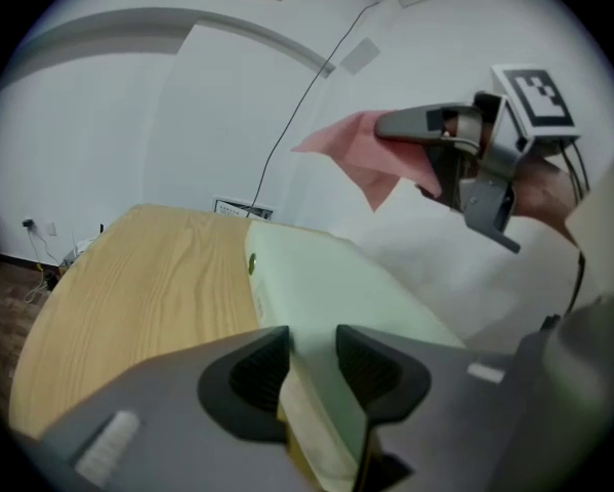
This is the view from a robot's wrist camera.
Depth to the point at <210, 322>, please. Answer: About 138 mm.
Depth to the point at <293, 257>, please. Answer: About 162 mm.
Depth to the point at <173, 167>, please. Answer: About 494 mm.
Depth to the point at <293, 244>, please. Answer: About 191 mm.
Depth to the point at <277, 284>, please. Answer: About 133 mm.
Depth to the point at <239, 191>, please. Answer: About 668 mm.
